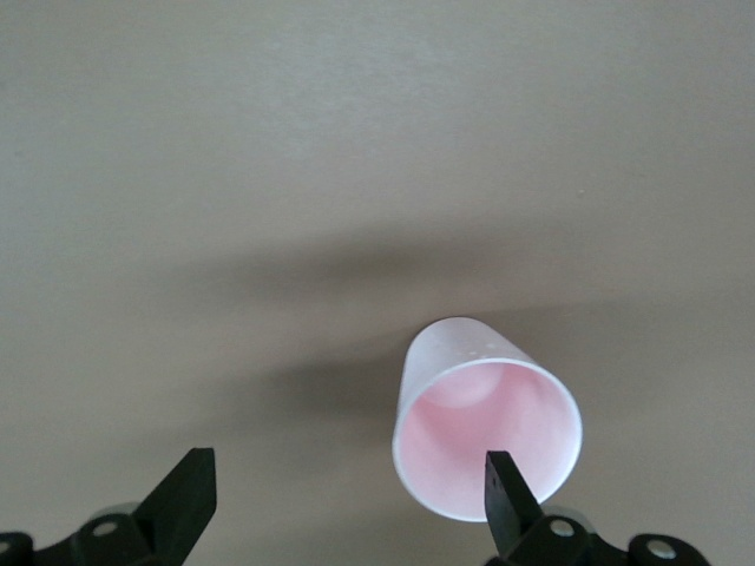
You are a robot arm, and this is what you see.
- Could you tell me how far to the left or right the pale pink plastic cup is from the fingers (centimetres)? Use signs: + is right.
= 6.4
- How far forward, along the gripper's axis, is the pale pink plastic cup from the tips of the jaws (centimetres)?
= 9.3
